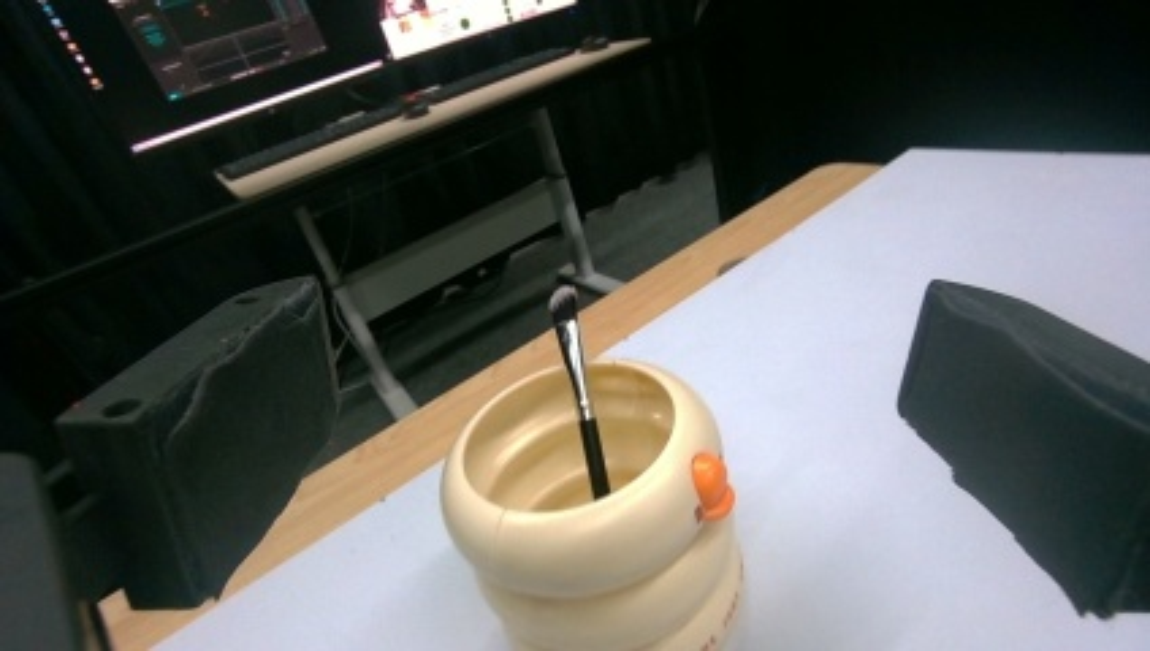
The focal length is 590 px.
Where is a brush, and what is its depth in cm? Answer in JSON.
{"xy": [565, 299], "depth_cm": 24.5}
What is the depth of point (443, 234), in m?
1.795
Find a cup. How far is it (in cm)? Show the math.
Location: (608, 573)
Edges: (443, 508), (733, 503)
Apparent span = √((733 - 443)² + (508 - 503)²) = 290 px
True span ≈ 9.7 cm
Depth = focal length · true span / apparent span = 590 · 9.7 / 290 = 19.7 cm
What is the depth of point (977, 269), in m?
0.402
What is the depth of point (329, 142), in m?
1.314
